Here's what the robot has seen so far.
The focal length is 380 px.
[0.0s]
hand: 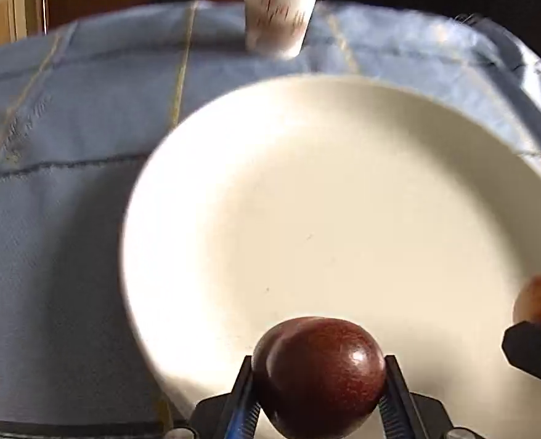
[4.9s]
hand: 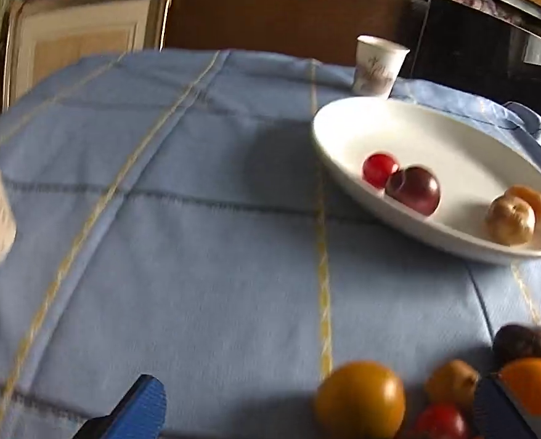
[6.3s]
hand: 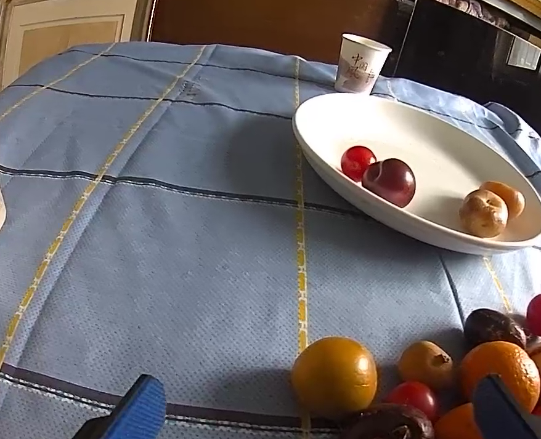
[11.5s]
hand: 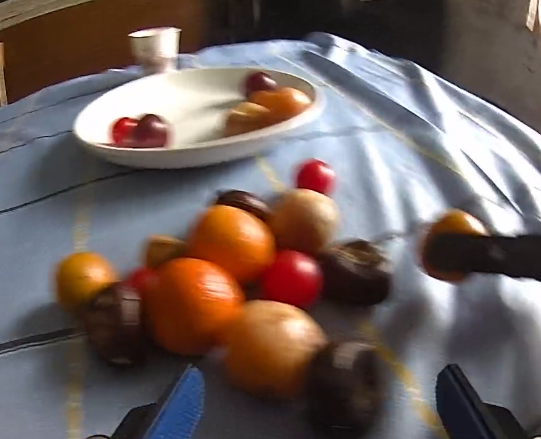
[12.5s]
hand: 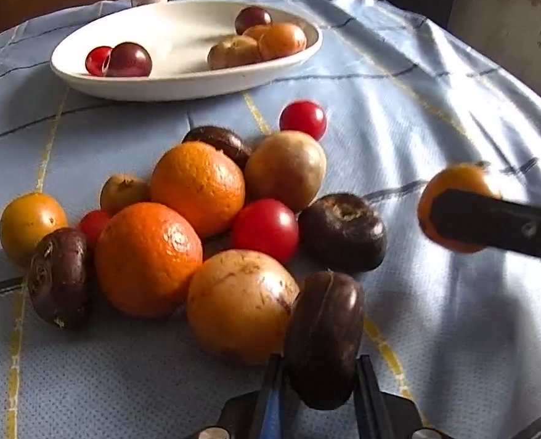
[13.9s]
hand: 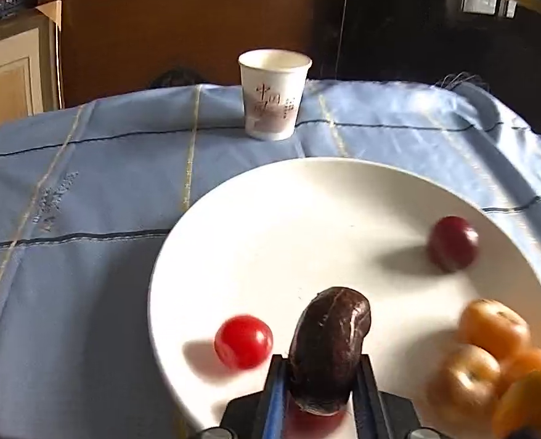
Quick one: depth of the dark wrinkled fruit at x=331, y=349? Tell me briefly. Maybe 10.2 cm.
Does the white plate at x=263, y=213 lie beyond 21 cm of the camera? yes
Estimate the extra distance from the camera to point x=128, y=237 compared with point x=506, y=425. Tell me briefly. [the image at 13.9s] Approximately 14.9 cm.
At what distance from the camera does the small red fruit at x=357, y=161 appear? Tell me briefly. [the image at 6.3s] Around 29.0 cm.
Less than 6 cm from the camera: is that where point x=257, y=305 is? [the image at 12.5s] no
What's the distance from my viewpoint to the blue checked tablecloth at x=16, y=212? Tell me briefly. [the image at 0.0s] That's 20.2 cm.
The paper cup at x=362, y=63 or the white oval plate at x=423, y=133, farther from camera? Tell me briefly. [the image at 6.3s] That's the paper cup.
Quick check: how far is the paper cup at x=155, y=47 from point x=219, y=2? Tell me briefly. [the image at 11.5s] About 89.4 cm apart.
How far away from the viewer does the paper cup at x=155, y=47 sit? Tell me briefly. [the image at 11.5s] Maybe 52.8 cm.
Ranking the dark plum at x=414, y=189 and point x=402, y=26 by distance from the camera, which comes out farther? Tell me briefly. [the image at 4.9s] It would be point x=402, y=26.
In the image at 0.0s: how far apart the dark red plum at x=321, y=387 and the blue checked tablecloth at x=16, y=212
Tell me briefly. Around 21.4 cm, point to point.
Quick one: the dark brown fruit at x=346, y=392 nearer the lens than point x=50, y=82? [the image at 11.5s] yes
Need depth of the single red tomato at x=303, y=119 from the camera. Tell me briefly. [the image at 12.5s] Maybe 23.7 cm.
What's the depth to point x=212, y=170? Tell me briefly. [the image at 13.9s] It's about 35.0 cm away.
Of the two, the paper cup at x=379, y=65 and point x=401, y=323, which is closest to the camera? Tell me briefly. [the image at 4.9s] It's point x=401, y=323.
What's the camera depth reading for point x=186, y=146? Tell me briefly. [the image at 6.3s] 32.5 cm from the camera.
